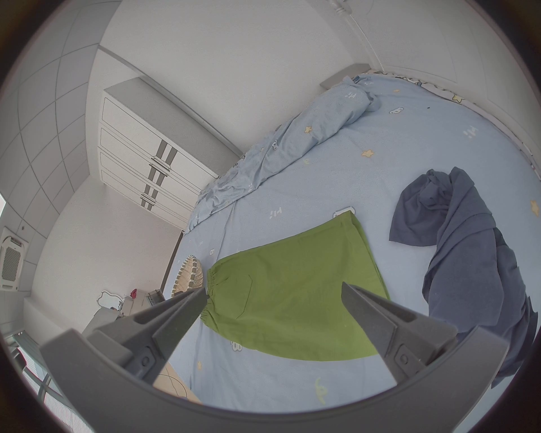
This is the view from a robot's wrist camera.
Query: What's the camera's distance to pixel x=337, y=324? Tell me briefly.
Result: About 0.182 m from the camera.
Query: What distance separates pixel x=266, y=82 from the camera? Tell me briefly.
Result: Estimated at 1.043 m.
Query: distance camera pixel x=195, y=106
Answer in a sentence.
Result: That's 1.231 m.
Query: What is the direct line distance between pixel x=266, y=82 and pixel x=337, y=324? Tell me briefly.
Result: Roughly 1.639 m in a straight line.
Query: Is the separation between pixel x=304, y=306 and the camera under 0.2 m? Return a boolean.
Result: False
Query: Which one is more in the foreground, pixel x=158, y=124 or pixel x=289, y=291? Answer in a sentence.
Result: Pixel x=289, y=291 is closer to the camera.
Query: Please tell me the depth of pixel x=155, y=167 as seen from the camera. Tell me briefly.
Result: Somewhere near 1.304 m.
